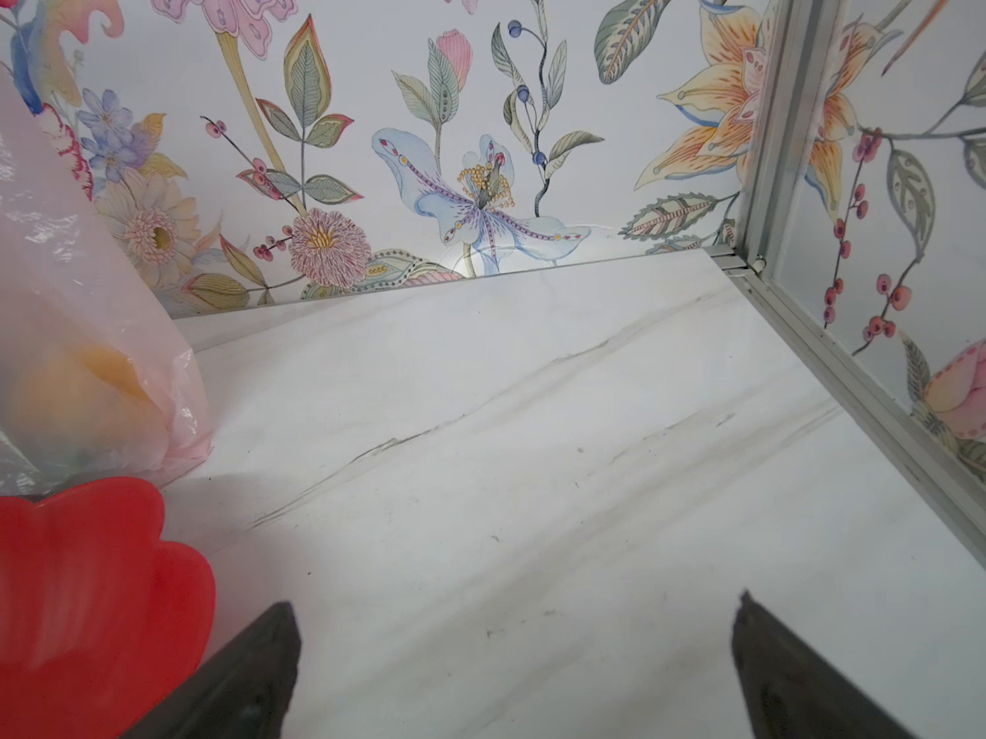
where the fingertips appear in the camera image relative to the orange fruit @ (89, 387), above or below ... below
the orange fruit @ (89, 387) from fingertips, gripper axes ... 28 centimetres to the left; 4 centimetres down; 19 centimetres forward
